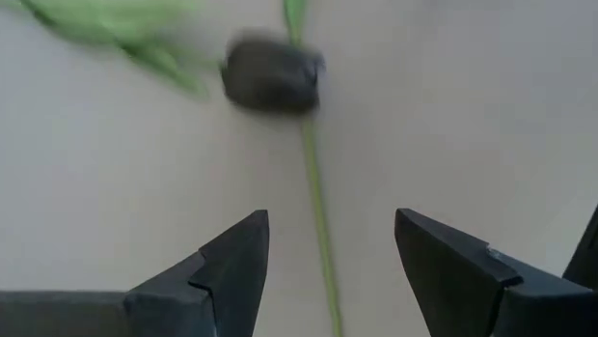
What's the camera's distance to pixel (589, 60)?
187 mm.
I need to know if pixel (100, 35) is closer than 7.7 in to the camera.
Yes.
